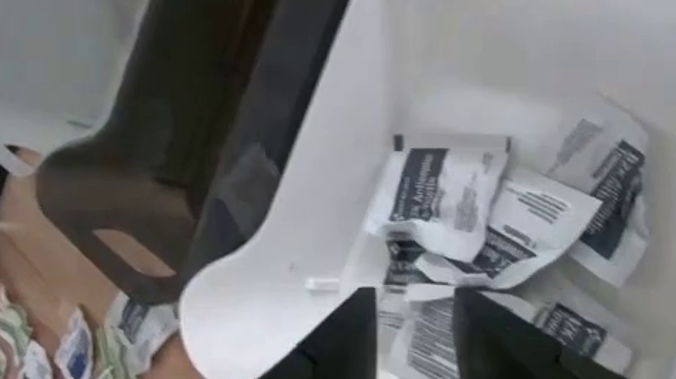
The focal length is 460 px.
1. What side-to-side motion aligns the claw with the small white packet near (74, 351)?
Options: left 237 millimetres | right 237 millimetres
left 237 millimetres
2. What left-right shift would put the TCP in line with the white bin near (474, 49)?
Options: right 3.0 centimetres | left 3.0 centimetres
right 3.0 centimetres
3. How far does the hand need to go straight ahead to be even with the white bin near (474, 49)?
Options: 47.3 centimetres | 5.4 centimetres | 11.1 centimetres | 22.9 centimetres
11.1 centimetres
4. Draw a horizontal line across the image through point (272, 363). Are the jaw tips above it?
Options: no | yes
yes
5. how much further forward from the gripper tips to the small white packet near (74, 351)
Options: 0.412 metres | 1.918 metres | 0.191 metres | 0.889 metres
0.191 metres
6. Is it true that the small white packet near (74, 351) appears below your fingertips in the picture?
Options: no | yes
yes
